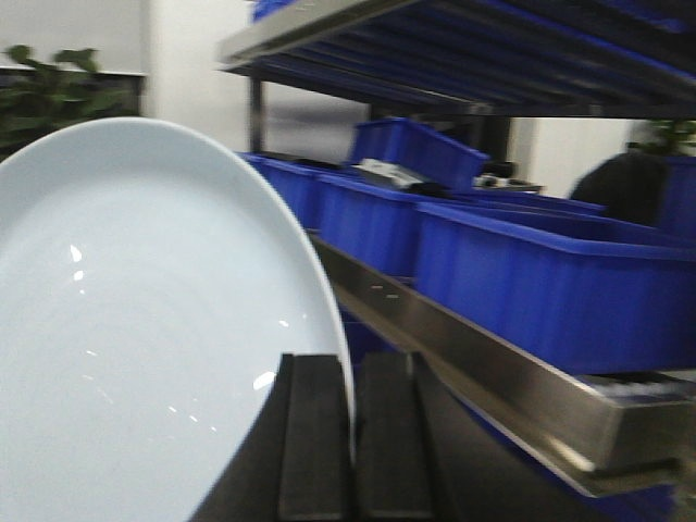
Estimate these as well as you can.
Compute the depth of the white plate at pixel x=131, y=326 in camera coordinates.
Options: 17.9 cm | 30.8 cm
17.9 cm

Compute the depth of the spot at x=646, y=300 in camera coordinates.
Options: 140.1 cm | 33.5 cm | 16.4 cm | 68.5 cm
68.5 cm

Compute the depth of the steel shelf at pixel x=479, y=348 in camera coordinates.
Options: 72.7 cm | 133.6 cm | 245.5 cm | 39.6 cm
72.7 cm

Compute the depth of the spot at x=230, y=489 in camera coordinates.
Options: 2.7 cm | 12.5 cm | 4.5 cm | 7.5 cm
7.5 cm

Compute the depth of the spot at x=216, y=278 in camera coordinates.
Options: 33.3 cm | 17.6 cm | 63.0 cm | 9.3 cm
17.6 cm

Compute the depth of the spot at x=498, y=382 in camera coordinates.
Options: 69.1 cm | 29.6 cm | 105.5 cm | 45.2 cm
69.1 cm

